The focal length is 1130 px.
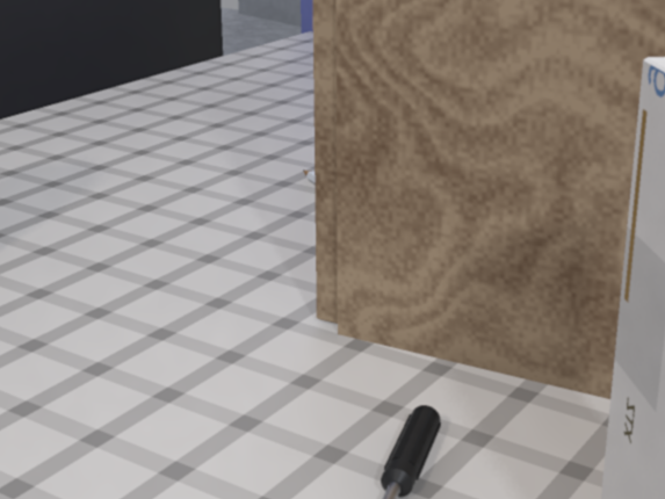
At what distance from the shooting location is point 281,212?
69.3cm

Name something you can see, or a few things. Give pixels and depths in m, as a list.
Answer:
- screwdriver (407,457): 0.416 m

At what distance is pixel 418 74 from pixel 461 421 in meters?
0.144

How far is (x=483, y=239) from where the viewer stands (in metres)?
0.483

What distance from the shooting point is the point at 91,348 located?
1.726 ft

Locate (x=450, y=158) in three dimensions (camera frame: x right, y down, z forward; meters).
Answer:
(0.050, -0.038, 0.478)

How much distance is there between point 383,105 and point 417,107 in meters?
0.016

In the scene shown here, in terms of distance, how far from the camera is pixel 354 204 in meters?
0.509

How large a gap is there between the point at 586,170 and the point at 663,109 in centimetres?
15.2

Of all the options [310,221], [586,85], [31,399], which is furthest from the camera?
[310,221]

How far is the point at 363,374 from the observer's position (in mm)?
502

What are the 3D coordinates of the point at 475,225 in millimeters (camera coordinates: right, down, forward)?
(61, -10, 483)

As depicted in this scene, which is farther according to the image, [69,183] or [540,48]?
[69,183]

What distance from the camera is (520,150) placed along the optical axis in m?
0.461

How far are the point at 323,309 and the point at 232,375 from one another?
0.064m

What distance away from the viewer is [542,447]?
0.445 metres

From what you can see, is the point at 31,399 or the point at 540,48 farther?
the point at 31,399

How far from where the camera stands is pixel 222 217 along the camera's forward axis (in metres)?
0.686
